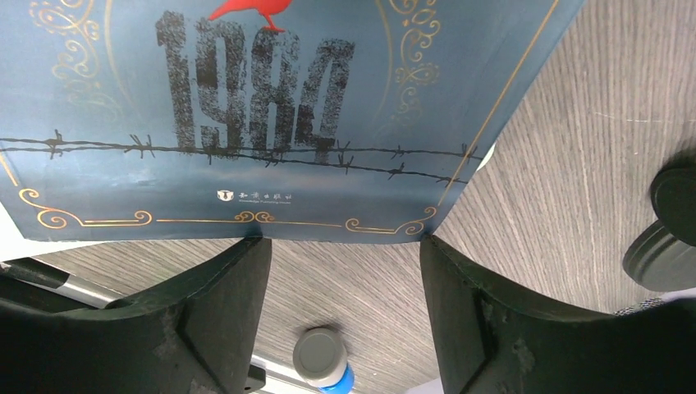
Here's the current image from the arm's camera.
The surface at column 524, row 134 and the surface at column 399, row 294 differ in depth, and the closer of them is the surface at column 524, row 134.
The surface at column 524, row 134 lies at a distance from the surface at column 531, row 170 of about 0.025 m.
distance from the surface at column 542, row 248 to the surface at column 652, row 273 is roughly 0.082 m
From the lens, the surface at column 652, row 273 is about 0.227 m away.
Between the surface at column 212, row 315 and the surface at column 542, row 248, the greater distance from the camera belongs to the surface at column 542, row 248.
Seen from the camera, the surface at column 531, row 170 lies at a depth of 0.165 m.
